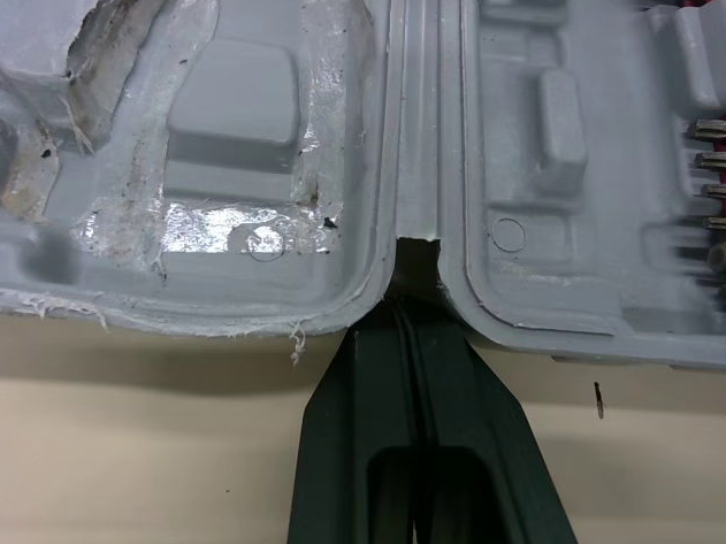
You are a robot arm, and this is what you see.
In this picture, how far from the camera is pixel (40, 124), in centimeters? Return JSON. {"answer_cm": 9.4}
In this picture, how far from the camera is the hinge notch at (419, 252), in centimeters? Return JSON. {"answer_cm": 8.4}
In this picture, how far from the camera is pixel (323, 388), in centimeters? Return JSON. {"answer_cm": 6.9}
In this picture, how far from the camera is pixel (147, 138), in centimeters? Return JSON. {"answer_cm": 9.8}
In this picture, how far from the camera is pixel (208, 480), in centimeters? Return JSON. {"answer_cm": 9.3}
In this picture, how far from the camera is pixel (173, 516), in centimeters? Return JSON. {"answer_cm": 9.1}
